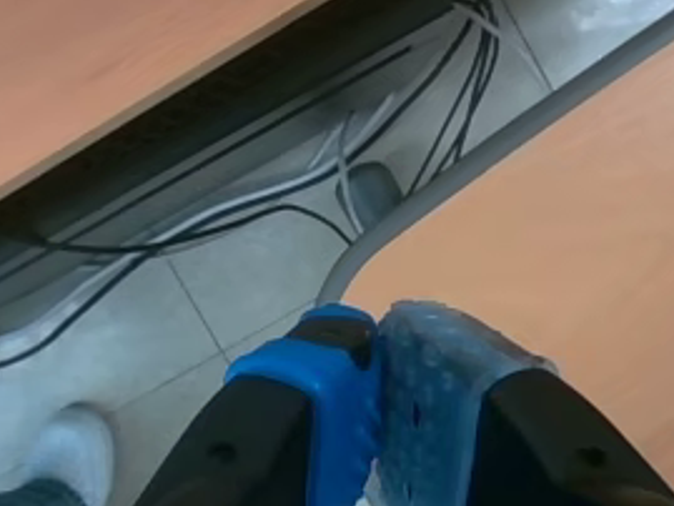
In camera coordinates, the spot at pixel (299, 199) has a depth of 1048 mm.
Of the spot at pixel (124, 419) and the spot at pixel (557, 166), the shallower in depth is the spot at pixel (557, 166).
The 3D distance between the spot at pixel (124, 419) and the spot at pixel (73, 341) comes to 101 mm.
